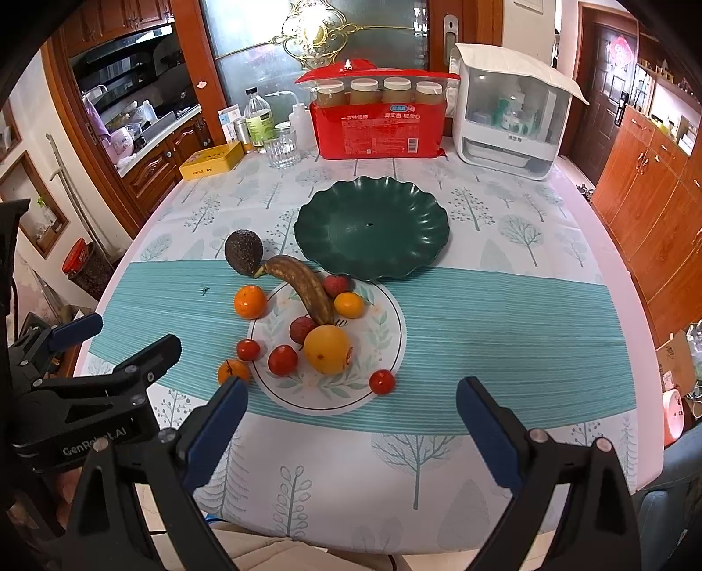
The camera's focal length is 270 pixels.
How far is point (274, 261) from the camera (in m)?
0.37
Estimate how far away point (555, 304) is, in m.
0.32
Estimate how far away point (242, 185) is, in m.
0.56
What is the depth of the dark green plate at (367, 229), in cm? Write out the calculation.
True span ~ 24.2 cm
Edges: (294, 228), (449, 228)
Span in the image = 449 - 294 = 155 px
Depth = focal length * true span / span in the image = 270 * 24.2 / 155 = 42.2 cm
